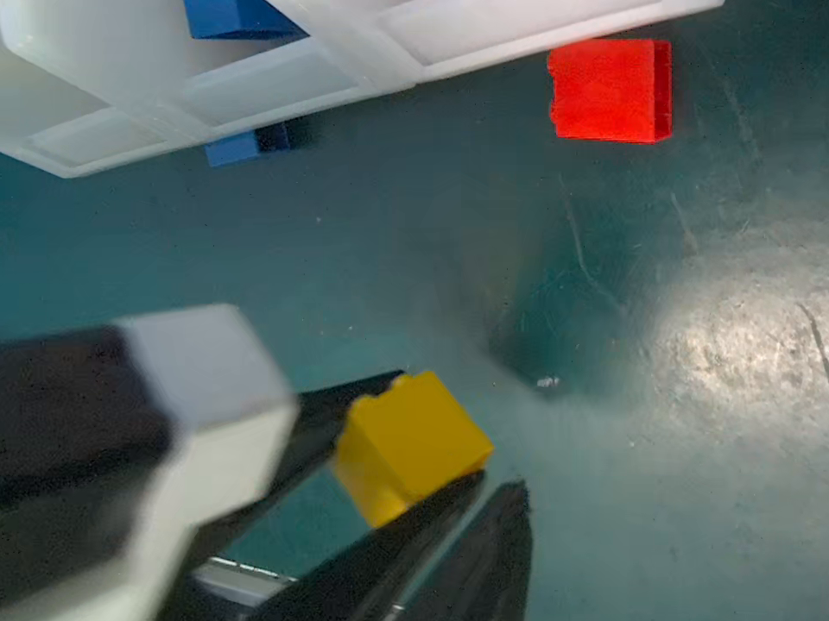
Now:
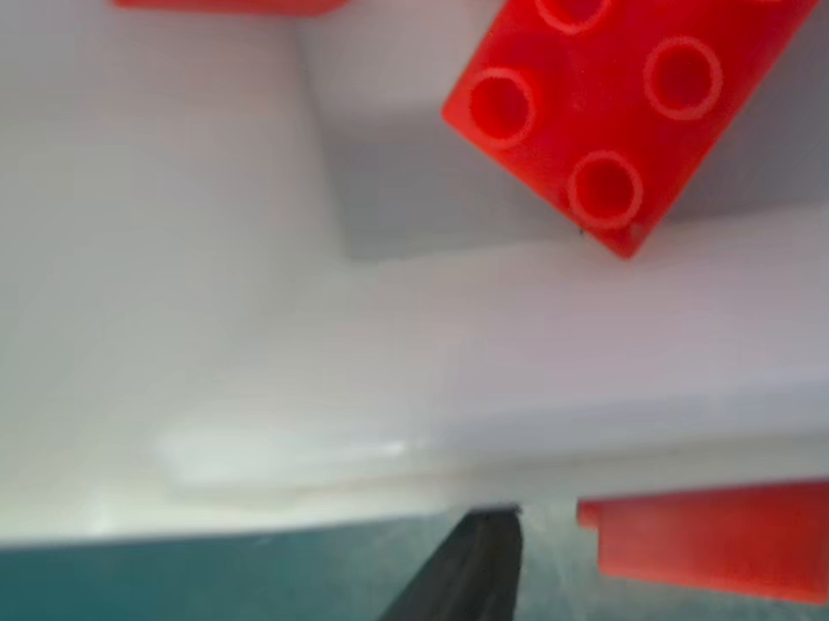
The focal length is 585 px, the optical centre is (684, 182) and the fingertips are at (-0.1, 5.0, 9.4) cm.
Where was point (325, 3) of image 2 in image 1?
out of view
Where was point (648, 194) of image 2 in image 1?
out of view
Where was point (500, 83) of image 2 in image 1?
out of view
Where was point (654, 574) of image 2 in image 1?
[583, 132]
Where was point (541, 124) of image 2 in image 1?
out of view
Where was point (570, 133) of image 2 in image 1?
out of view
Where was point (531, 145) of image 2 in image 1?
out of view
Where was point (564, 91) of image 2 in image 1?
out of view
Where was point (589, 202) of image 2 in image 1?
out of view
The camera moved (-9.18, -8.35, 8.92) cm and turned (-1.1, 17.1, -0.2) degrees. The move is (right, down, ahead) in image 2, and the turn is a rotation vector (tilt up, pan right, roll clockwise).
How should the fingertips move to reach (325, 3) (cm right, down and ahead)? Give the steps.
Same point in image 1: out of view, so can't triangulate
Depth ≈ 9.0 cm
Right of the camera = (x - centre x) · depth / focal length = (325 - 684) · 9.0 / 585 = -5.5 cm
Down from the camera = (y - centre y) · depth / focal length = (3 - 182) · 9.0 / 585 = -2.8 cm
Offset = (right, down, depth) - fingertips = (-5.5, -2.8, 9.0) - (-0.1, 5.0, 9.4) = (-5.4, -7.8, -0.4) cm
Between the fingers? no
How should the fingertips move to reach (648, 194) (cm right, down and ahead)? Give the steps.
Same point in image 1: out of view, so can't triangulate
Depth ≈ 7.5 cm
Right of the camera = (x - centre x) · depth / focal length = (648 - 684) · 7.5 / 585 = -0.5 cm
Down from the camera = (y - centre y) · depth / focal length = (194 - 182) · 7.5 / 585 = 0.2 cm
Offset = (right, down, depth) - fingertips = (-0.5, 0.2, 7.5) - (-0.1, 5.0, 9.4) = (-0.4, -4.8, -1.9) cm
Between the fingers? no
